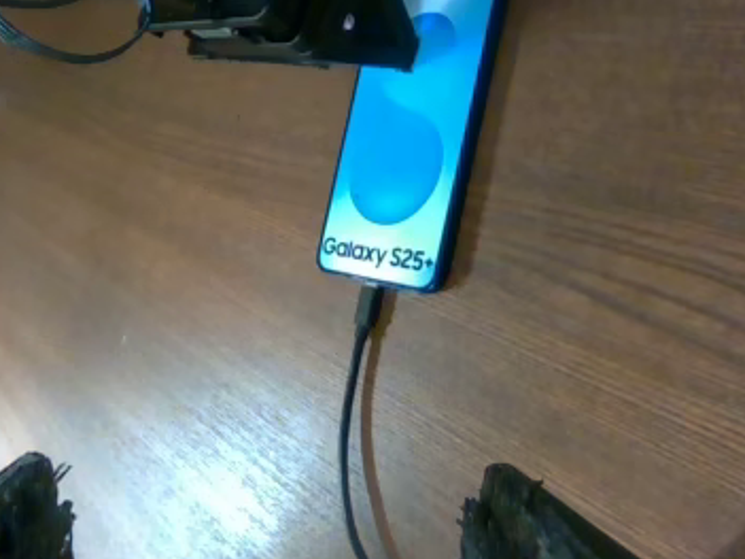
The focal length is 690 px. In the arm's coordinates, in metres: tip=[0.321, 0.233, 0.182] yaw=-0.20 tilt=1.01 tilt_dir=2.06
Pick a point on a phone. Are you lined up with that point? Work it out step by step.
Phone: pixel (417, 128)
Spot straight below the gripper: (691, 466)
Error right in the picture ≈ -0.091 m
Error up in the picture ≈ 0.147 m
Picture right, in the arm's axes = (cos(yaw), sin(yaw)) = (cos(-0.20), sin(-0.20)) = (0.980, -0.199)
Picture up, in the arm's axes = (-sin(yaw), cos(yaw)) = (0.199, 0.980)
Move = error right * picture right + error up * picture up = -0.091 * (0.980, -0.199) + 0.147 * (0.199, 0.980) = (-0.060, 0.162) m
New position = tip + move = (0.321, 0.233) + (-0.060, 0.162) = (0.261, 0.395) m
Length of the move = sqrt((-0.060)^2 + 0.162^2) = 0.173 m
Lined up (within 0.02 m)? 0.173 >= 0.02, so no
